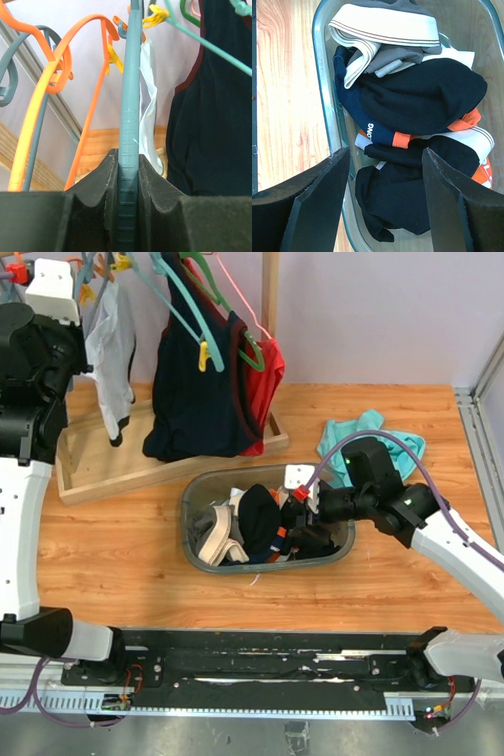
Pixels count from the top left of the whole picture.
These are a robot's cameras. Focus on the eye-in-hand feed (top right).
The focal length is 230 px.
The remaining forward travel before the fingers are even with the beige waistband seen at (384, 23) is 6.4 inches.
